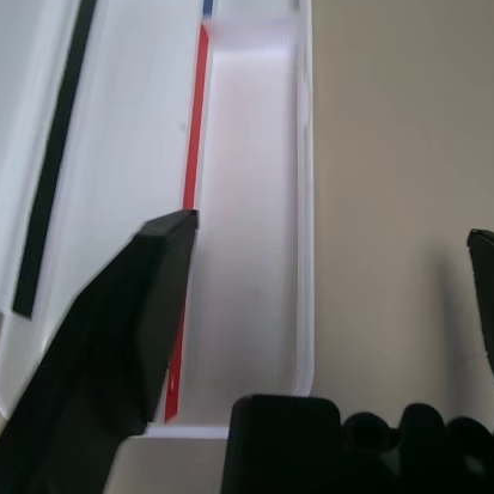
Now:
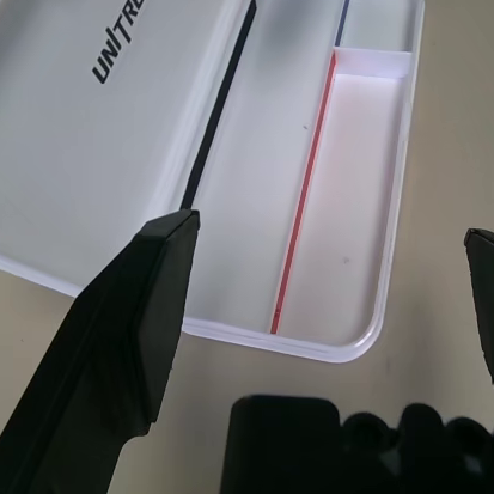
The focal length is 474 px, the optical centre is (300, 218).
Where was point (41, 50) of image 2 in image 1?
out of view
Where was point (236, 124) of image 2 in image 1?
[91, 138]
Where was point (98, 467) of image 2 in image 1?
on the gripper
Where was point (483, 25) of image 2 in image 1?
out of view
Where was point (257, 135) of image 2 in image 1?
[121, 148]
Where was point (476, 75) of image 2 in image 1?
[383, 31]
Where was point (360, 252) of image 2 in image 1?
[273, 281]
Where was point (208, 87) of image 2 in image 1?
[44, 95]
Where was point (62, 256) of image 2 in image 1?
out of view
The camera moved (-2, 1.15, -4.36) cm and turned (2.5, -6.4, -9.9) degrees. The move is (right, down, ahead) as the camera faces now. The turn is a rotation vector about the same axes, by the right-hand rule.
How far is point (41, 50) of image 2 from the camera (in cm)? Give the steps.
Same point in image 1: out of view, so can't triangulate
Depth ≈ 14.9 cm
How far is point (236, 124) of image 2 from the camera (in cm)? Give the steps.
Same point in image 1: (91, 138)
Lens distortion: small
Corrected for the turn = (91, 138) rotated by (-2.5, 6.4, 9.9) degrees = (167, 133)
Disparity in x = 167 − 236 = -69 px
Pixels from centre = 167 − 300 = -133 px
Depth = (focal length × move right − pixels from centre × move ahead) / disparity = (474 × (-2) − (-133) × (-4.36)) / (-69) = (-948 − 579.88) / (-69) = -1527.88 / (-69) = 22.1 cm
